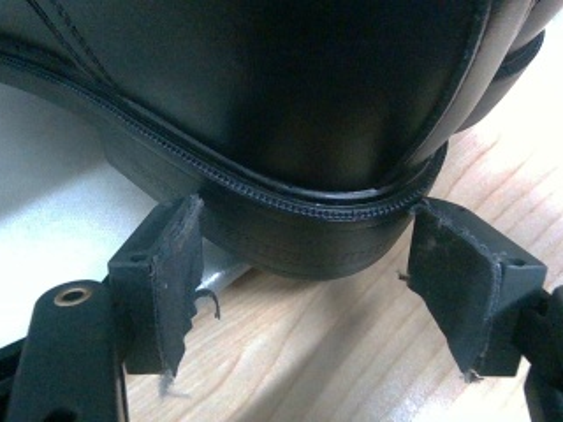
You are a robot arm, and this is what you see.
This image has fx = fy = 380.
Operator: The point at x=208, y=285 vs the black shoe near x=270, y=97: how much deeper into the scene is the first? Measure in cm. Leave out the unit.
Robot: 5.8
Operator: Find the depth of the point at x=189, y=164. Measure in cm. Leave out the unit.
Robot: 8.9
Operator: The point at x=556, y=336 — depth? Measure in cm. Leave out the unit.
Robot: 6.3
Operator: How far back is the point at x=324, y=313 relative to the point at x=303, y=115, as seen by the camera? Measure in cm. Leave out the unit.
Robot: 5.6
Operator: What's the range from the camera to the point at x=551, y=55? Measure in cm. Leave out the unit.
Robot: 21.6
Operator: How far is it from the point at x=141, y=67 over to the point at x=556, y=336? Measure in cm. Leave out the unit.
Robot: 9.3
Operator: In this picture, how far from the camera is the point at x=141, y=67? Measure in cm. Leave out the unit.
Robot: 8.1
